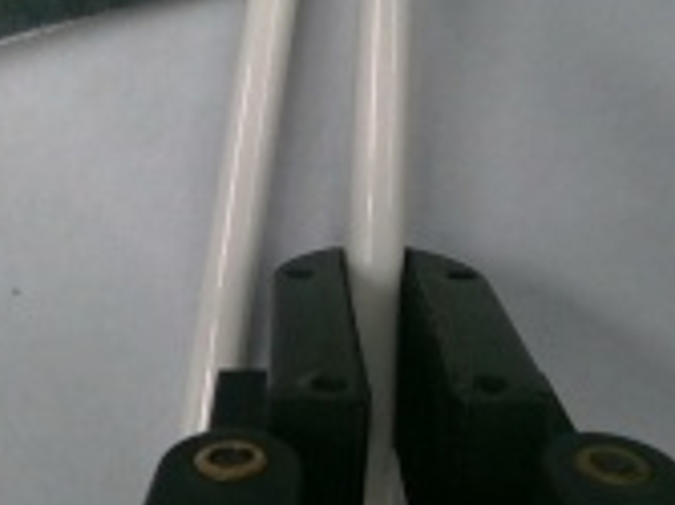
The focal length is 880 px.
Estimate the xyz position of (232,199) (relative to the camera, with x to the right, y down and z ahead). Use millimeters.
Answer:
(-13, -6, 107)

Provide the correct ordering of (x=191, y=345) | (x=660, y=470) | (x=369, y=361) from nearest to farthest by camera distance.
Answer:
(x=660, y=470)
(x=369, y=361)
(x=191, y=345)

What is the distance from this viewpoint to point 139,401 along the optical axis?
0.365 ft

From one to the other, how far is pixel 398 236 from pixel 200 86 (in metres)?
0.033

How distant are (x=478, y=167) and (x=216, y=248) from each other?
34mm

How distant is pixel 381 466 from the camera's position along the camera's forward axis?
91mm

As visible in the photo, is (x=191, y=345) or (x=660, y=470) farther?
(x=191, y=345)

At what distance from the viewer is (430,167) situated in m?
0.108

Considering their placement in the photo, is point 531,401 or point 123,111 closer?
point 531,401

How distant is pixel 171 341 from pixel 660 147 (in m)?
0.066

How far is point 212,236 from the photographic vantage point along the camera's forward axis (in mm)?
110

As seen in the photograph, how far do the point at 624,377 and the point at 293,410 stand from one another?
0.058 metres

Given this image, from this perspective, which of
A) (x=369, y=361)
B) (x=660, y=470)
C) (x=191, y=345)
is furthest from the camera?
(x=191, y=345)

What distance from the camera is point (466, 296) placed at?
86mm

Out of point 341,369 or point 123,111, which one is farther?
point 123,111

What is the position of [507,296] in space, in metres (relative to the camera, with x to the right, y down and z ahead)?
(0.021, 0.006, 0.112)

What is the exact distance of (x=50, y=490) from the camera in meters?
0.111

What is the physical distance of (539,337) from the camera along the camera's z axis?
0.112 metres

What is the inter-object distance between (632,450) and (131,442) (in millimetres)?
65

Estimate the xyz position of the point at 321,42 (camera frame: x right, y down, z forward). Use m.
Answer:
(-0.002, -0.023, 0.096)

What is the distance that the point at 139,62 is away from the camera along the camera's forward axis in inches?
4.31

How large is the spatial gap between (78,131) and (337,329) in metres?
0.049

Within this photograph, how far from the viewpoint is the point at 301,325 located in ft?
0.266
